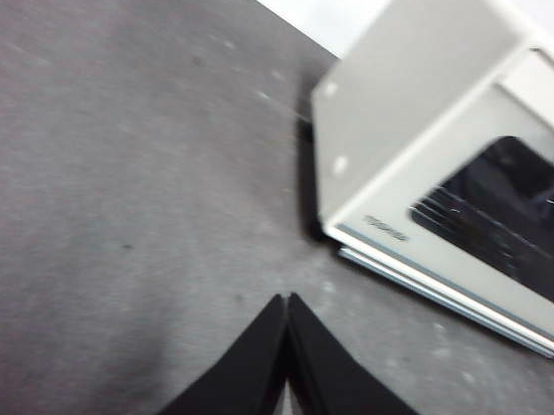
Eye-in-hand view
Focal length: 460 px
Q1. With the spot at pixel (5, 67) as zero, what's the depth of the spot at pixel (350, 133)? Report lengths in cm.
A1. 6.7

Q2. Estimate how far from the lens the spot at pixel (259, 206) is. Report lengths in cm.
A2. 36.0

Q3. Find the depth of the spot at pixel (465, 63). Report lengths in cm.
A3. 27.1

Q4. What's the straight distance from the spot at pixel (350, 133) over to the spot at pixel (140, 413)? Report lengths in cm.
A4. 24.8

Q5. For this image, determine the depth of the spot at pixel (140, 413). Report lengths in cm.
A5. 21.0

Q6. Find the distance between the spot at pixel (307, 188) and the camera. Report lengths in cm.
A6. 42.1

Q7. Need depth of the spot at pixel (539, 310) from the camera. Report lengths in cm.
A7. 40.2

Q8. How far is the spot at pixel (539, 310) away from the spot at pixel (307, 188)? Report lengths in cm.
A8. 23.2

